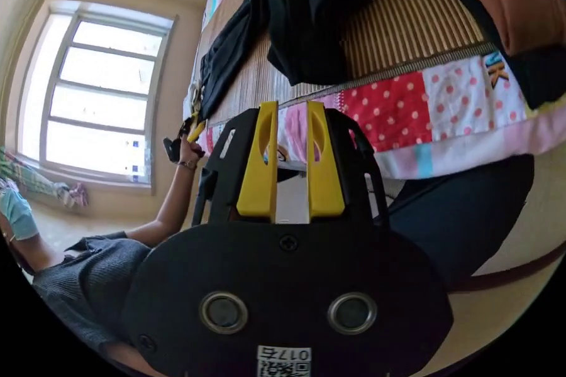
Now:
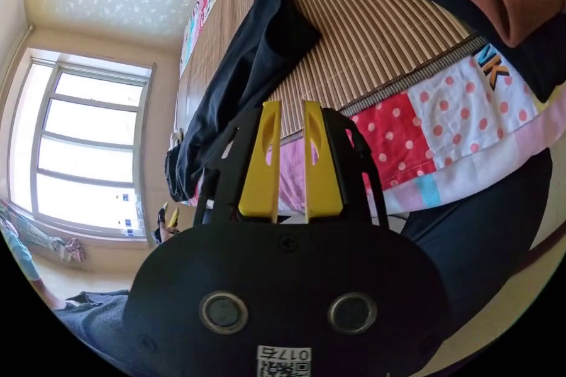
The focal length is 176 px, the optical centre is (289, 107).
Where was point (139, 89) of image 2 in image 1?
[159, 39]
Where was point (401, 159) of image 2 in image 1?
[405, 126]
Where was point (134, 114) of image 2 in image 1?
[152, 63]
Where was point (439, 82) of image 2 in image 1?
[450, 70]
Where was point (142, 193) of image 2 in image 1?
[152, 141]
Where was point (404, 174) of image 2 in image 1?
[405, 139]
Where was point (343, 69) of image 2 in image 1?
[371, 41]
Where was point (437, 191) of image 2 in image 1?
[431, 162]
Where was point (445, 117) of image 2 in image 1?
[448, 99]
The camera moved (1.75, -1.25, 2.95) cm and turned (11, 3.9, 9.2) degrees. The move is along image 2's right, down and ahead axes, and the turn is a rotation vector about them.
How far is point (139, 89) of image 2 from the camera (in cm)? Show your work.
Match in image 1: (159, 39)
Lens distortion: too large to triangulate
Depth: about 148.2 cm
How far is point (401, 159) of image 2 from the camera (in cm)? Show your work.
Match in image 1: (405, 126)
Lens distortion: too large to triangulate
Depth: about 12.2 cm
